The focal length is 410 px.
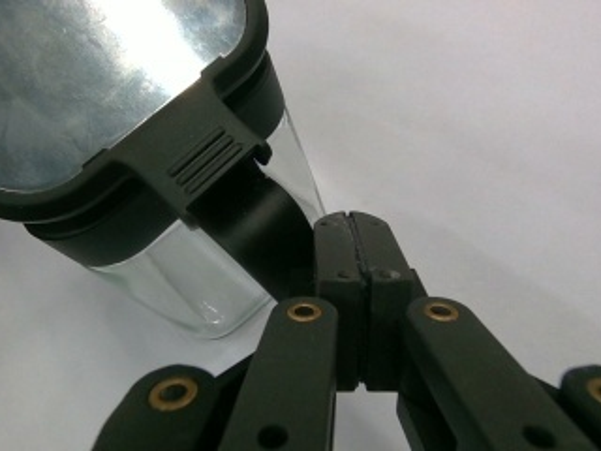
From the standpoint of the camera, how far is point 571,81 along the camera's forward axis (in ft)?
0.578

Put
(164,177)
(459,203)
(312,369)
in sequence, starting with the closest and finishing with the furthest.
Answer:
(312,369), (164,177), (459,203)

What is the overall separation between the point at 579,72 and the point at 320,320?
185 mm

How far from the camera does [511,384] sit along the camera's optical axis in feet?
0.172

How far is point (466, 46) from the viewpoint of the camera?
0.677 feet

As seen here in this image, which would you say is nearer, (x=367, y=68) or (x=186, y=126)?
(x=186, y=126)

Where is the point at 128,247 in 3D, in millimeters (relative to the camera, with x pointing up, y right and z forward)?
(-5, -41, 99)

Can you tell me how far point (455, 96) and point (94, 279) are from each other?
0.187 metres

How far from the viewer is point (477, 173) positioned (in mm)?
164

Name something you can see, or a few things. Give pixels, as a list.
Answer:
- small glass jar (190,282)

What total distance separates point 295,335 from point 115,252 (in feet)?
0.184

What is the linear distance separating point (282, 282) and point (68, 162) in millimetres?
52

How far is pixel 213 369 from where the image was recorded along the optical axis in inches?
5.91

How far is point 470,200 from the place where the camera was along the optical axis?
0.158 metres

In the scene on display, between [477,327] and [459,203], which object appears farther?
[459,203]

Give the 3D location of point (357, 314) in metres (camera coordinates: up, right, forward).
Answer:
(-0.016, 0.011, 0.075)

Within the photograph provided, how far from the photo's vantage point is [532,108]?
17.4 cm

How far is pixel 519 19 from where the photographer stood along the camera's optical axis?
20.6 centimetres
